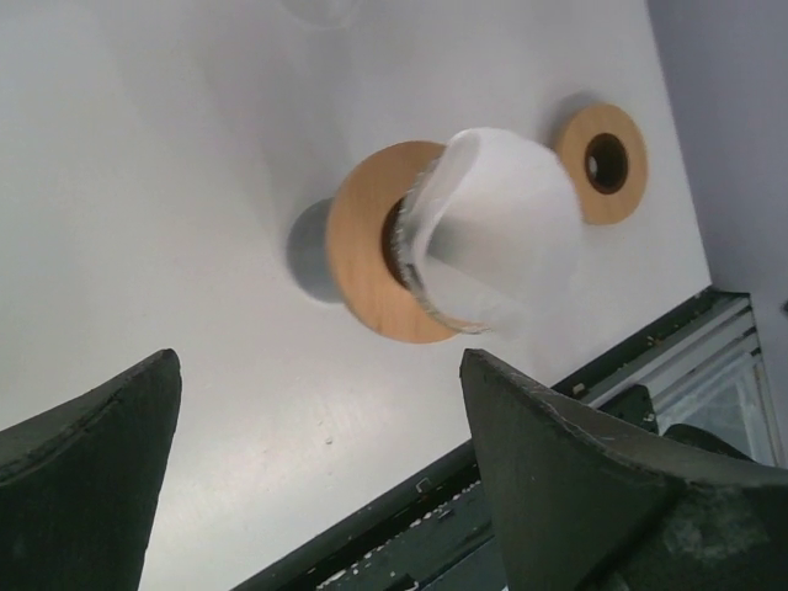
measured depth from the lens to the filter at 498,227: 248 mm
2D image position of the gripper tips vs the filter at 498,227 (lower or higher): lower
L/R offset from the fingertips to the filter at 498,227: 82 mm to the right
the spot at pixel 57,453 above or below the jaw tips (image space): below
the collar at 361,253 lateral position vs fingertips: 21 mm to the right
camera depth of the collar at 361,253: 299 mm
